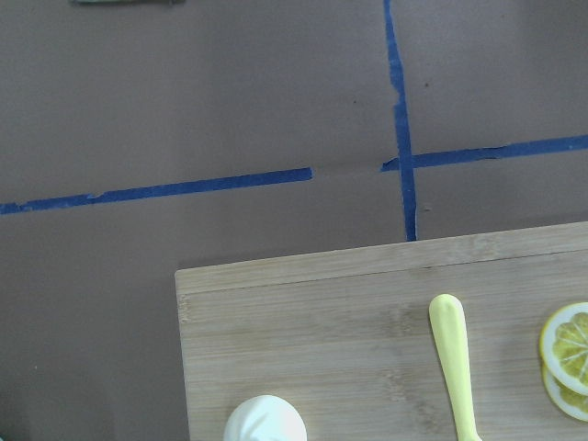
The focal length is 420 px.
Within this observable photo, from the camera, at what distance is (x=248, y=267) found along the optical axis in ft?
1.080

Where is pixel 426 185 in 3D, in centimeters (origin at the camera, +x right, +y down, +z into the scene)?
(9.9, -2.6, 32.0)

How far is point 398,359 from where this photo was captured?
301 millimetres

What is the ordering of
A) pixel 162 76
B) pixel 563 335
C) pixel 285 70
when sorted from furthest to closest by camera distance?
pixel 162 76 → pixel 285 70 → pixel 563 335

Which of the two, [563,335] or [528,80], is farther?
[528,80]

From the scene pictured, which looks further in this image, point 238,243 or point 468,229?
point 238,243

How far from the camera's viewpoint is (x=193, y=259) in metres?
0.356

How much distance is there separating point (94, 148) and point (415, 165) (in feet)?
0.913

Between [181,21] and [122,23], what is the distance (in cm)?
5.7

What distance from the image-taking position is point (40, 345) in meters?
0.381

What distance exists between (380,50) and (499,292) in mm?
201

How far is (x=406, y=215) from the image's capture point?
1.057ft

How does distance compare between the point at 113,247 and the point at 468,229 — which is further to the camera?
the point at 113,247

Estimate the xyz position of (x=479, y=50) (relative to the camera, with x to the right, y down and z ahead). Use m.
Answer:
(0.138, -0.127, 0.318)

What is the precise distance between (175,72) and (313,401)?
0.292 m

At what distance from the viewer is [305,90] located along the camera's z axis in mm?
343

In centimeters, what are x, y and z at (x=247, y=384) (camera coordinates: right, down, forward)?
(-3.6, 12.6, 32.3)

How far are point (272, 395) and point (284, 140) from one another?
0.198 m

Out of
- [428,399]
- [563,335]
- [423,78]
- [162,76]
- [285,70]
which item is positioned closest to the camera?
[563,335]

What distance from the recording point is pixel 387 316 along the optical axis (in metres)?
0.305

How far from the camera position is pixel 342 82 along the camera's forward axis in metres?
0.337

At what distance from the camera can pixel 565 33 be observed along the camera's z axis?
0.306 metres

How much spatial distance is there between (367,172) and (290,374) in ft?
0.538
